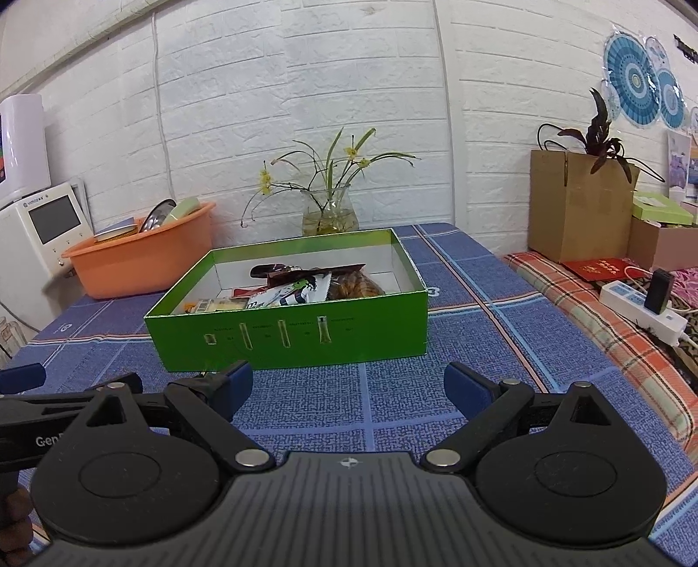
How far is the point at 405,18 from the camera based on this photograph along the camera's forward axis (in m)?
0.540

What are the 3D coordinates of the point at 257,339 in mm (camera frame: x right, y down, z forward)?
(-86, 52, 289)

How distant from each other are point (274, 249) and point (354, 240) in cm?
11.7

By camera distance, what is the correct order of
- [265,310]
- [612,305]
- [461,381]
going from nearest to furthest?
[461,381]
[265,310]
[612,305]

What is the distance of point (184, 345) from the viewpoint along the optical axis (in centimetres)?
29.1

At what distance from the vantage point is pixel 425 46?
57.0cm

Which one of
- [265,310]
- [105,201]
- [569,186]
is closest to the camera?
[265,310]

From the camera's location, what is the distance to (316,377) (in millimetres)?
292

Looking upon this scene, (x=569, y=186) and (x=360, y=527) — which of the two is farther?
(x=569, y=186)

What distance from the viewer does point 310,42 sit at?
1.842ft

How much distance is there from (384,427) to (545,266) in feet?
1.935

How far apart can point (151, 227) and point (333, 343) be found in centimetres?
41.2

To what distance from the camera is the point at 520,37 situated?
0.545 metres

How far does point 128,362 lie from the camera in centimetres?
32.7

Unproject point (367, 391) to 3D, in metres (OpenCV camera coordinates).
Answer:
(0.014, 0.093, 0.268)

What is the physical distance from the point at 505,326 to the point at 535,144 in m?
0.591

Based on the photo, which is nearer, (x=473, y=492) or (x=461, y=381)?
(x=473, y=492)

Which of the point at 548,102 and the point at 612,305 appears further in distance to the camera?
the point at 548,102

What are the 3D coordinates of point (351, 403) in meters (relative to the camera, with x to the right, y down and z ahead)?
(0.001, 0.099, 0.258)

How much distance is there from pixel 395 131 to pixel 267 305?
1.739 ft

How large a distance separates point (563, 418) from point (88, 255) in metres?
0.672

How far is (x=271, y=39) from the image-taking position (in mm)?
553

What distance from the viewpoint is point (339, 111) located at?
633 mm
